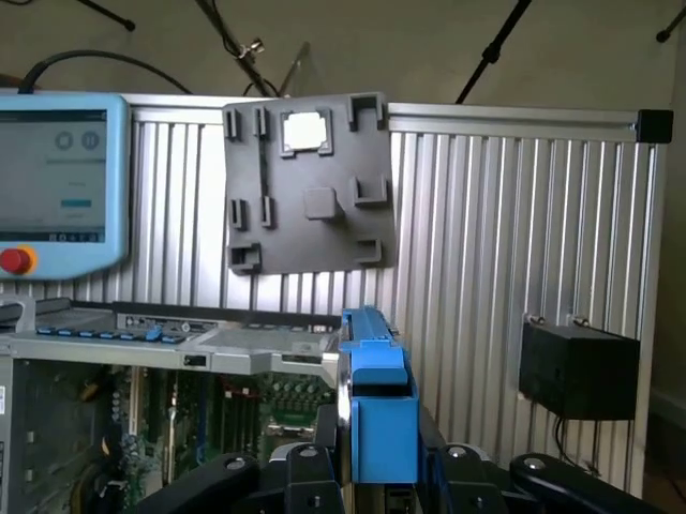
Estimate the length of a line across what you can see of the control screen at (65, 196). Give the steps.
Physical size ≈ 22.7 cm
Edge pixels: (65, 93), (65, 278)
Size in pixels = 278 - 93 = 185 px
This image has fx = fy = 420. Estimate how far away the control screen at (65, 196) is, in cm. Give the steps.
Distance from the camera = focal length × physical size / size in pixels = 420 × 22.7 / 185 = 51.5 cm
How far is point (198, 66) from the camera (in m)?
1.395
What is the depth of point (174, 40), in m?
1.400
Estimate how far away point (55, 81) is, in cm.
142.0
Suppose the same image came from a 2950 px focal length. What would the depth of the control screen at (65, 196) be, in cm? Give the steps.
Distance from the camera = focal length × physical size / size in pixels = 2950 × 22.7 / 185 = 362.0 cm
